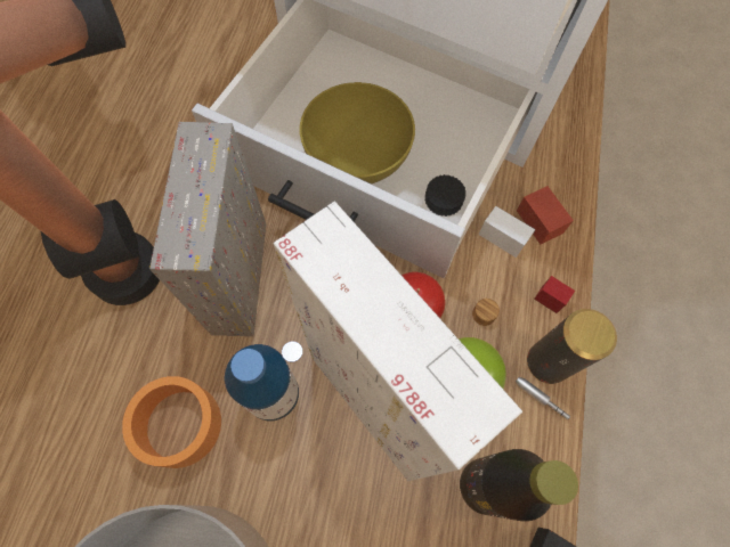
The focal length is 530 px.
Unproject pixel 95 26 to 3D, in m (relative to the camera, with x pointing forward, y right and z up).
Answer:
(0.509, -0.257, 0.236)

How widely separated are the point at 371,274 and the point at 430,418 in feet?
0.316

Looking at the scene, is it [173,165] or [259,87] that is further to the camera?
[259,87]

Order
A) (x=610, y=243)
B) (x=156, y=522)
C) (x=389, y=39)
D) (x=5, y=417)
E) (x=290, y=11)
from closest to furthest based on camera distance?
(x=156, y=522), (x=5, y=417), (x=290, y=11), (x=389, y=39), (x=610, y=243)

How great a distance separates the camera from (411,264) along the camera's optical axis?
70.1 centimetres

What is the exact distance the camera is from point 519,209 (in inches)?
28.51

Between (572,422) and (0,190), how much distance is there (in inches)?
24.57

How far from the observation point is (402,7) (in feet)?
1.475

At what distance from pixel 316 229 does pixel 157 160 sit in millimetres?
500

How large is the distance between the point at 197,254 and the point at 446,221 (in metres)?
0.258

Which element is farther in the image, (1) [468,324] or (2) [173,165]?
(1) [468,324]

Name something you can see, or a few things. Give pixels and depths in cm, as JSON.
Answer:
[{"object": "cap", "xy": [445, 195], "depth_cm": 69.6}, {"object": "box", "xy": [389, 350], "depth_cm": 32.3}, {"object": "block", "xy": [505, 231], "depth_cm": 67.7}]

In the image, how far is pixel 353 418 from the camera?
625mm

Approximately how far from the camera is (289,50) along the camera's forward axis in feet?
2.452

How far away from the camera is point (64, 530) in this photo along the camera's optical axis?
0.577 metres

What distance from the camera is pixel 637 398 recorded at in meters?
1.390

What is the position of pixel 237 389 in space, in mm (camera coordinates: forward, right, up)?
(514, -123, -112)

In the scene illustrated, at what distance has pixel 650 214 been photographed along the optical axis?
1599 millimetres
